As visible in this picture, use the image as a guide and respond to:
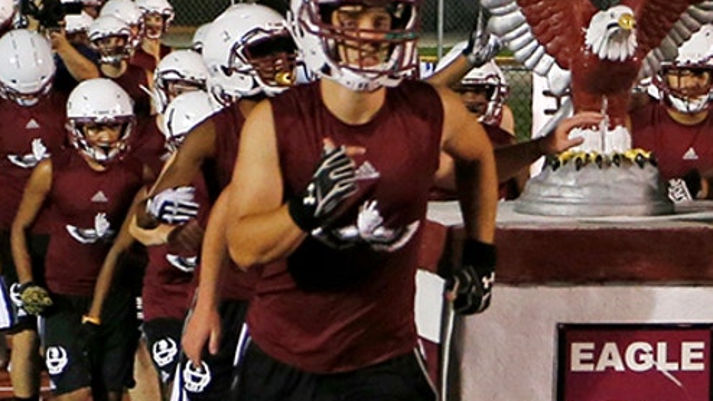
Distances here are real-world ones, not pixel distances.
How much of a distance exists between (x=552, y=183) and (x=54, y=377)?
3039 millimetres

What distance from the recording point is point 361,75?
608cm

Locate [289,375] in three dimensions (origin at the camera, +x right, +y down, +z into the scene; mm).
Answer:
(-169, 442, 6277)

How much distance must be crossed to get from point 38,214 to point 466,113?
433 centimetres

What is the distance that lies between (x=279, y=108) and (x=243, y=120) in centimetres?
183

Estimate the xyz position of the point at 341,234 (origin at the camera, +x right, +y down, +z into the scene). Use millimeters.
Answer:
(-37, 82, 6036)

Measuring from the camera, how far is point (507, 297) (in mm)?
7599

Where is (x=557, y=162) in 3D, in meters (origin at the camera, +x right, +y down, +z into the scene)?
(0.66, -0.13, 8.18)

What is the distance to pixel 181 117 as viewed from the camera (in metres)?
9.50

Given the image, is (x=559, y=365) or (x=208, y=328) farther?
(x=559, y=365)

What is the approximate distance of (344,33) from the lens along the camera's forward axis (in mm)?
6081

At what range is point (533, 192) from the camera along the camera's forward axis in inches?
322

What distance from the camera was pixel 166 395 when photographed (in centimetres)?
1008

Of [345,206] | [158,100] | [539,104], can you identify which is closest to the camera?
[345,206]

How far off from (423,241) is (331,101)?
1.93 meters

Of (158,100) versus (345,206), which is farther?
(158,100)

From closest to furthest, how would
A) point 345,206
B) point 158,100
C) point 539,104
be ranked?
point 345,206, point 158,100, point 539,104

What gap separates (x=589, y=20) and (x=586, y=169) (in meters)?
0.56

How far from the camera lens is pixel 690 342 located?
25.3 feet

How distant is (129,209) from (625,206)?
9.35 ft

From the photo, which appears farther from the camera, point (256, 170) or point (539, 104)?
point (539, 104)

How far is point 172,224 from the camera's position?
27.8ft

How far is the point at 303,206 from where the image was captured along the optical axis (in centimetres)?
586
